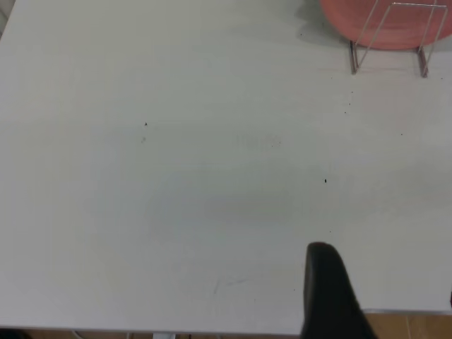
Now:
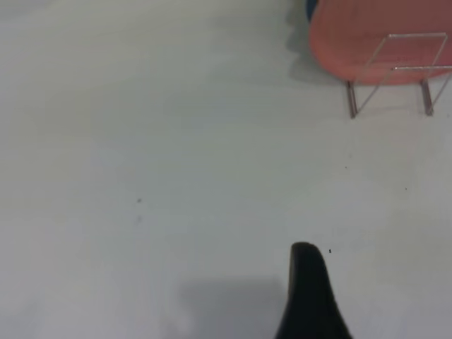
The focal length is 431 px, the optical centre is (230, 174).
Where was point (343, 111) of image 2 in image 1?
[345, 68]
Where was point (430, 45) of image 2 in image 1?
[425, 12]
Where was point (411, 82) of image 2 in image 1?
[407, 49]
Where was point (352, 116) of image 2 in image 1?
[353, 73]
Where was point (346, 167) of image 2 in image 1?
[345, 112]
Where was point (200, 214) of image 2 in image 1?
[202, 140]
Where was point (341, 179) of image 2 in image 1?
[340, 121]
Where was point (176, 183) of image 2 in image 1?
[183, 112]
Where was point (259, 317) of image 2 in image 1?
[250, 233]
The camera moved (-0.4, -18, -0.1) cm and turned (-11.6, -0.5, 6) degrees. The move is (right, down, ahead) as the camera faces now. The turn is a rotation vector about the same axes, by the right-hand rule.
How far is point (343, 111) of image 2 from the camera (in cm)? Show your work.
Same point in image 1: (345, 68)
Lens distortion: small
Without the rotation = (345, 68) rotated by (11.6, 0.5, -6) degrees = (341, -44)
Disparity in y = -44 - 111 = -155 px
Pixels from centre = -44 - 174 = -218 px
Depth = (focal length · move down - pixels from centre · move ahead) / disparity = (431 · (-18) - (-218) · (-0.1)) / (-155) = (-7758 - 21.8) / (-155) = -7779.8 / (-155) = 50.2 cm
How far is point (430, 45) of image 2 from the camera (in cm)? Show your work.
Same point in image 1: (425, 12)
Lens distortion: small
Without the rotation = (425, 12) rotated by (11.6, 0.5, -6) degrees = (427, -121)
Disparity in y = -121 - 45 = -166 px
Pixels from centre = -121 - 174 = -295 px
Depth = (focal length · move down - pixels from centre · move ahead) / disparity = (431 · (-18) - (-295) · (-0.1)) / (-166) = (-7758 - 29.5) / (-166) = -7787.5 / (-166) = 46.9 cm
